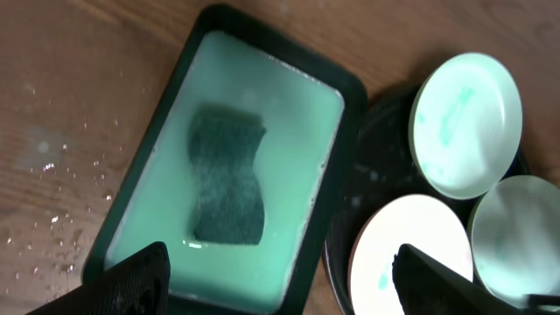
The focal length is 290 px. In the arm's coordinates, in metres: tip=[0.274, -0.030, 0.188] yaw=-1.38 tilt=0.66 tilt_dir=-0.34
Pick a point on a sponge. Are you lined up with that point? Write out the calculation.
Sponge: pixel (226, 136)
Spot straight below the gripper: (211, 212)
Gap right in the image ≈ 0.010 m
Gap up in the image ≈ 0.069 m
Image right, in the arm's axes = (cos(yaw), sin(yaw)) = (cos(-1.38), sin(-1.38)) = (0.190, -0.982)
Image up, in the arm's axes = (-sin(yaw), cos(yaw)) = (0.982, 0.190)
Move = gap right × image right + gap up × image up = 0.010 × (0.190, -0.982) + 0.069 × (0.982, 0.190) = (0.070, 0.003) m
Target = tip + move = (0.274, -0.030) + (0.070, 0.003) = (0.344, -0.027) m
Distance to move = √(0.070² + 0.003²) = 0.070 m
Lined up (within 0.02 m)? 0.070 ≥ 0.02, so no
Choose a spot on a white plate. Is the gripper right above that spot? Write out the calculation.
White plate: pixel (467, 113)
Spot straight below the gripper: (211, 212)
Gap right in the image ≈ 0.333 m
Gap up in the image ≈ 0.125 m
Image right, in the arm's axes = (cos(yaw), sin(yaw)) = (cos(-1.38), sin(-1.38)) = (0.190, -0.982)
Image up, in the arm's axes = (-sin(yaw), cos(yaw)) = (0.982, 0.190)
Move = gap right × image right + gap up × image up = 0.333 × (0.190, -0.982) + 0.125 × (0.982, 0.190) = (0.186, -0.303) m
Target = tip + move = (0.274, -0.030) + (0.186, -0.303) = (0.460, -0.333) m
Distance to move = √(0.186² + (-0.303)²) = 0.356 m
Lined up (within 0.02 m)? 0.356 ≥ 0.02, so no
